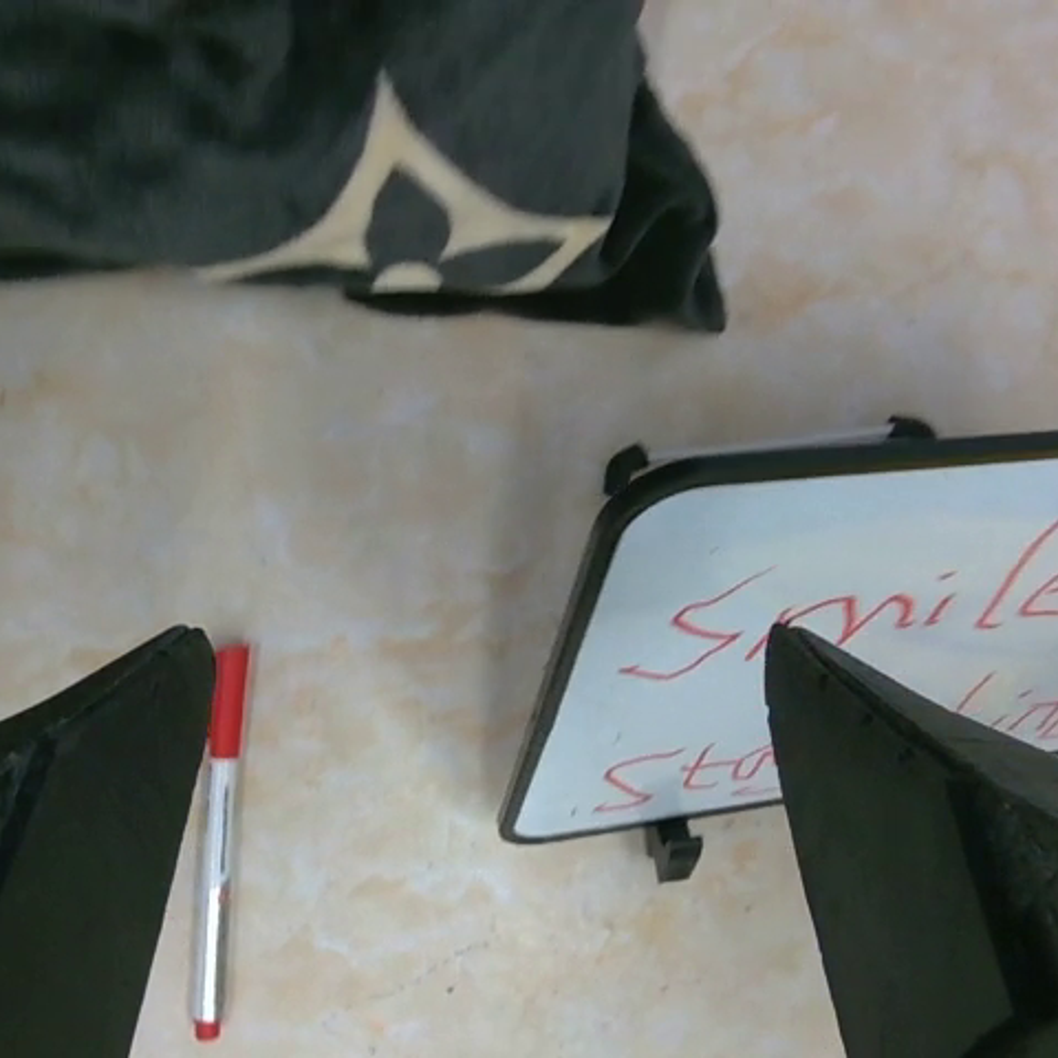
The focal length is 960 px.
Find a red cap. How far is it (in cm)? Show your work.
Pixel: (234, 739)
Opposite edges: (224, 758), (234, 646)
Size in pixels = sqrt((234 - 224)^2 + (758 - 646)^2) = 112 px
Physical size ≈ 4.1 cm
Depth = focal length * physical size / size in pixels = 960 * 4.1 / 112 = 35.1 cm
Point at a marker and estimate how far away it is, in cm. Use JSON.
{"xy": [214, 858], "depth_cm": 34.3}
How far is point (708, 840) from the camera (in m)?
0.397
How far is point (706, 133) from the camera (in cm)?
42.0
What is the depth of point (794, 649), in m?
0.141
